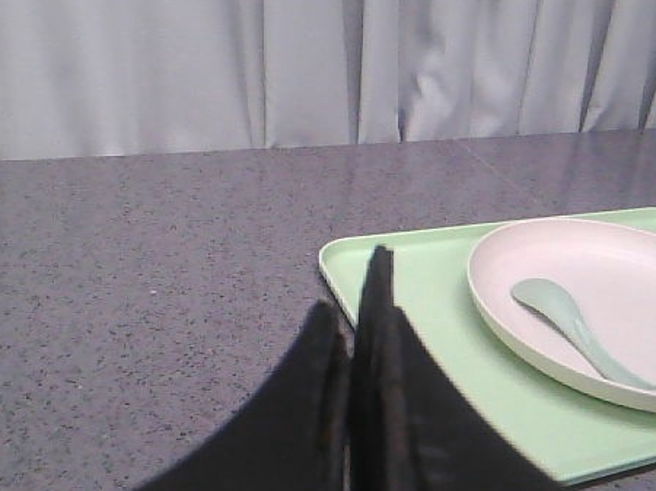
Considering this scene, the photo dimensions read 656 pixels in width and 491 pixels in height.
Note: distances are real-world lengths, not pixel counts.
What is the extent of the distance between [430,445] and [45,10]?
2.205 ft

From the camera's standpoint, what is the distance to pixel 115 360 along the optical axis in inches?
17.99

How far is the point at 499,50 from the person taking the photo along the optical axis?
2.671 feet

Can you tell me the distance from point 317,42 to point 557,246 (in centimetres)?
32.6

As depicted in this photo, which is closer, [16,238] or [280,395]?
[280,395]

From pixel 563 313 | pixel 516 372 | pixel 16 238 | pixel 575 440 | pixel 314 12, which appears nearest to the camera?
pixel 575 440

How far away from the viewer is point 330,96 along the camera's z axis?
2.525ft

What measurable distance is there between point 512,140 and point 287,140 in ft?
0.92

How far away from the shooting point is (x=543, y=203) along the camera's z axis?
70.6cm

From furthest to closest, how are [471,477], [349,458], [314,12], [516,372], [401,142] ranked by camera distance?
[401,142] → [314,12] → [516,372] → [349,458] → [471,477]

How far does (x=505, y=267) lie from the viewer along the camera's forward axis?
0.56 meters

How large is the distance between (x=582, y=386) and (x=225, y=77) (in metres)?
0.47

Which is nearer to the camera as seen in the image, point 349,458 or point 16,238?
point 349,458

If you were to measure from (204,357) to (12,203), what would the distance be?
0.28 metres

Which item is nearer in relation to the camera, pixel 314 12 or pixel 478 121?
pixel 314 12

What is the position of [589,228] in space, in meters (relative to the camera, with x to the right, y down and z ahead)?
(0.223, -0.015, 0.600)

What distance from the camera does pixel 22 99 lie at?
0.69 meters

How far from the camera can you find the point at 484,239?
55.4 centimetres

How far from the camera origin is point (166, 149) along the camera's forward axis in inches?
29.50

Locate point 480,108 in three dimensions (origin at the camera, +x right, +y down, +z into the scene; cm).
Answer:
(18.5, -16.6, 85.0)

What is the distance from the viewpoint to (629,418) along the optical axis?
0.43 metres

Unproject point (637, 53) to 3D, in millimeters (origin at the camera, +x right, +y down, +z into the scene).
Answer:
(388, -241, 869)

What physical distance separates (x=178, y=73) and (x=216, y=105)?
51 millimetres
